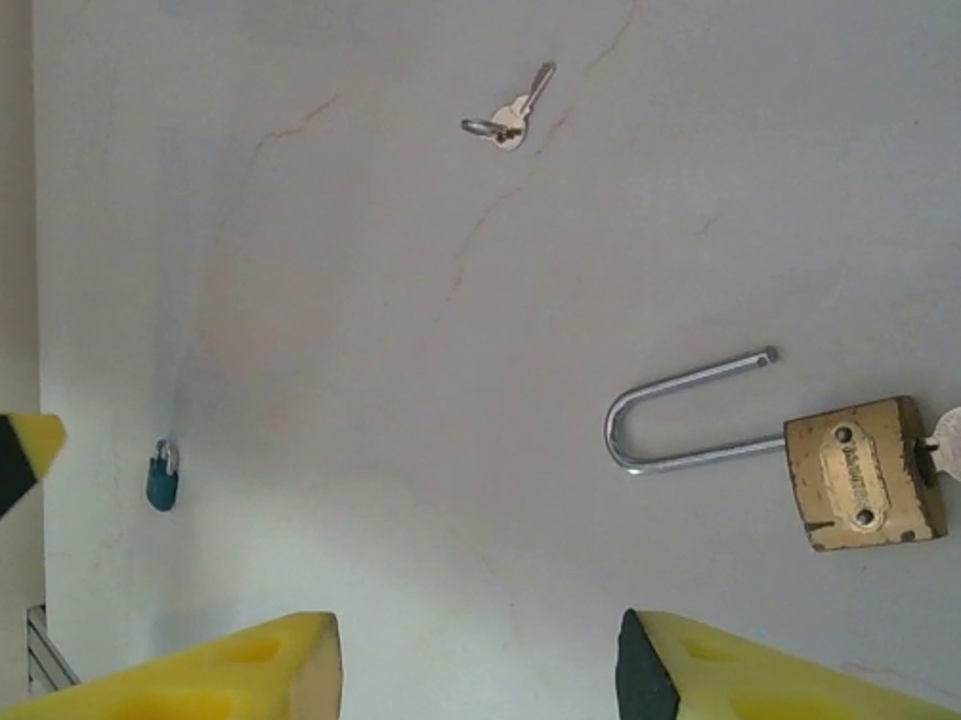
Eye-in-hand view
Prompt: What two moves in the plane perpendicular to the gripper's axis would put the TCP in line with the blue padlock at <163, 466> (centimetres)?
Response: 18.9 centimeters left, 17.4 centimeters down

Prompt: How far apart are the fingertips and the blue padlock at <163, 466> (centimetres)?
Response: 40.0 centimeters

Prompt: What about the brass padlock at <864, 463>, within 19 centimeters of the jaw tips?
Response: yes

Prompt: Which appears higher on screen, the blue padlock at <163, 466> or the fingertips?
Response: the blue padlock at <163, 466>

